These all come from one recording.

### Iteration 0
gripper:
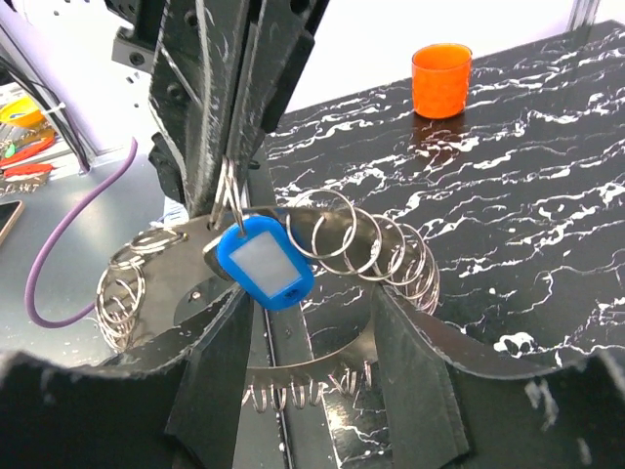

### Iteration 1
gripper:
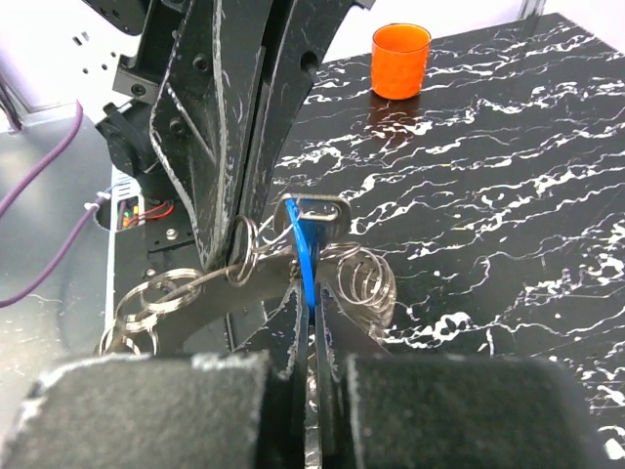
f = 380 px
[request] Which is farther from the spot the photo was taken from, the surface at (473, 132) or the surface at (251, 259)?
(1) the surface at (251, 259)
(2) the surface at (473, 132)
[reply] 2
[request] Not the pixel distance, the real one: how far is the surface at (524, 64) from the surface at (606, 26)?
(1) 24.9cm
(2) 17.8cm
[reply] 2
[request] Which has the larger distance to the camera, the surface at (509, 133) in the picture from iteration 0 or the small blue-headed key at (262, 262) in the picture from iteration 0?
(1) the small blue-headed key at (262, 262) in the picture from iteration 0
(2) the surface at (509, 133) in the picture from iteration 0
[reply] 2
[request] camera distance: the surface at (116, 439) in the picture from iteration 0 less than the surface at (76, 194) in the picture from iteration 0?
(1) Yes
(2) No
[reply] 1
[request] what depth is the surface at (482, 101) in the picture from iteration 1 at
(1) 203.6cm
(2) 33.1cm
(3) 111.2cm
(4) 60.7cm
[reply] 4
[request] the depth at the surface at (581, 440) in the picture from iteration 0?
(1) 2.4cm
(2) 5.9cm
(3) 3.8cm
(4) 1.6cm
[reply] 3
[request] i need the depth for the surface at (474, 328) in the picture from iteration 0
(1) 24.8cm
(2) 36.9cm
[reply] 2
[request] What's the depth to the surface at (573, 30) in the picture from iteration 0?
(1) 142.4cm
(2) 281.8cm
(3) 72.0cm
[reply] 3
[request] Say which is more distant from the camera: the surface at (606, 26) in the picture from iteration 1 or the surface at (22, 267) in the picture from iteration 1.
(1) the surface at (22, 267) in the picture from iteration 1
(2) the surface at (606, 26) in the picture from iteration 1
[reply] 2
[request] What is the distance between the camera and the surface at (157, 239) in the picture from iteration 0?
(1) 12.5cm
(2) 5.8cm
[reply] 1
